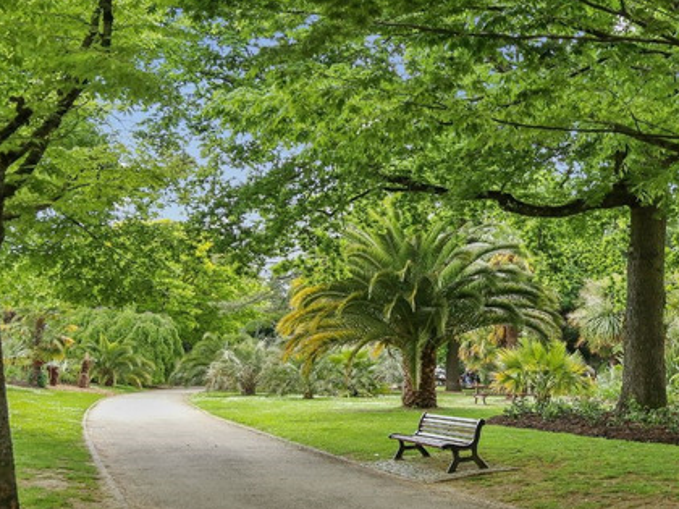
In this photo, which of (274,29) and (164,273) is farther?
(164,273)

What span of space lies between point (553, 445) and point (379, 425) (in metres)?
5.57

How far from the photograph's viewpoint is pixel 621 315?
31.4 m

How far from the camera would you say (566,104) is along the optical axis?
30.2 ft

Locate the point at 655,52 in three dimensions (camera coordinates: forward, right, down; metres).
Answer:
(7.89, 3.13, -2.01)

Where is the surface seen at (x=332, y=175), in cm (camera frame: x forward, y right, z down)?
(1459, -11, -139)

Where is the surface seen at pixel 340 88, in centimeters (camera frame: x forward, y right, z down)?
(856, 2, -172)

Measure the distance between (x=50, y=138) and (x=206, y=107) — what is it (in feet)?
11.1

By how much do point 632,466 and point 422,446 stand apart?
12.7 feet

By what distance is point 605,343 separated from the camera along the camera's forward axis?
35.7 meters

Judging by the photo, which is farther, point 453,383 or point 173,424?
point 453,383

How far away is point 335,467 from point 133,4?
23.0 ft

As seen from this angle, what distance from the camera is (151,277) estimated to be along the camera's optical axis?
14.6 metres

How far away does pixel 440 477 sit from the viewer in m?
10.7

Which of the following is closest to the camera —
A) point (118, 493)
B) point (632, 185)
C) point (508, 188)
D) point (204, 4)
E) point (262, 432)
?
point (204, 4)

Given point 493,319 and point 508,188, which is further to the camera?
point 493,319

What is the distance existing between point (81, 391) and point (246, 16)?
121 feet

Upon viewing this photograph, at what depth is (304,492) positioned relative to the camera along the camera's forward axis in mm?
10057

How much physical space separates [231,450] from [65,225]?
475cm

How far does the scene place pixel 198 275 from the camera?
15.9m

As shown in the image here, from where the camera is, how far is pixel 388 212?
61.0ft

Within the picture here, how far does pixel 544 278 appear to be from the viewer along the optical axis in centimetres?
1805

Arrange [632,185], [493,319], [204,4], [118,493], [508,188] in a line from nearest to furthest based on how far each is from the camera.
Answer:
[204,4] < [118,493] < [632,185] < [508,188] < [493,319]
